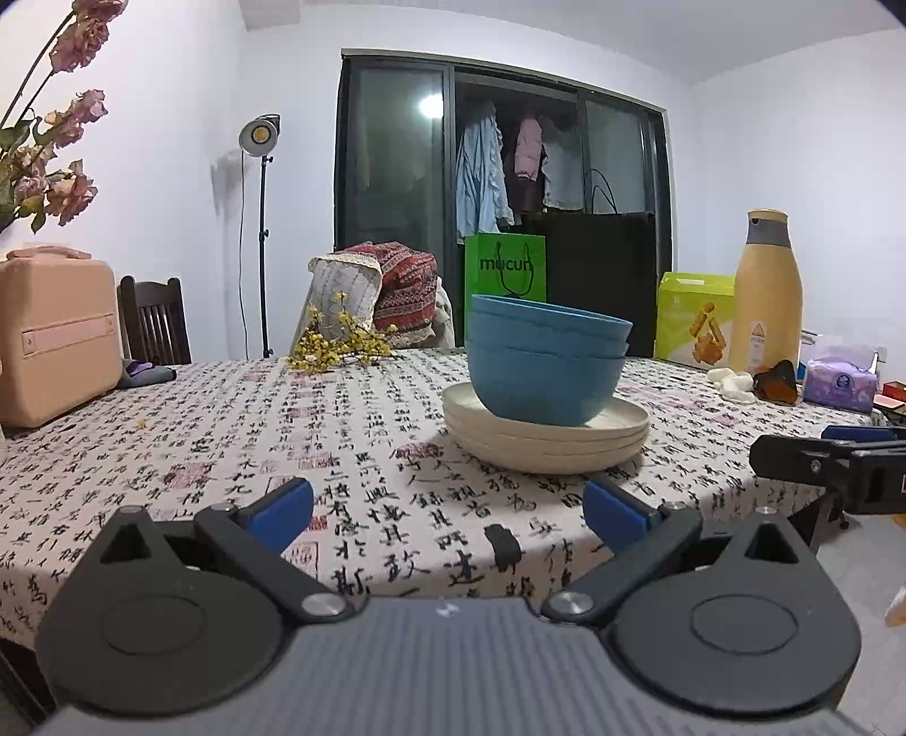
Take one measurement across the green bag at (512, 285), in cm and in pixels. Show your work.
Physical size ≈ 19.5 cm
Edges: (464, 285), (546, 285)
Size in pixels = 546 - 464 = 82 px
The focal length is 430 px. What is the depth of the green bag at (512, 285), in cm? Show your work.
Depth = focal length * physical size / size in pixels = 430 * 19.5 / 82 = 102.3 cm
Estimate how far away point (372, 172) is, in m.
2.28
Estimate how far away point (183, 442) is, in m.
0.40
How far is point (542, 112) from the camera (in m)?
2.81
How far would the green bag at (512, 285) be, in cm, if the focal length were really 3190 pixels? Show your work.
Depth = focal length * physical size / size in pixels = 3190 * 19.5 / 82 = 758.6 cm
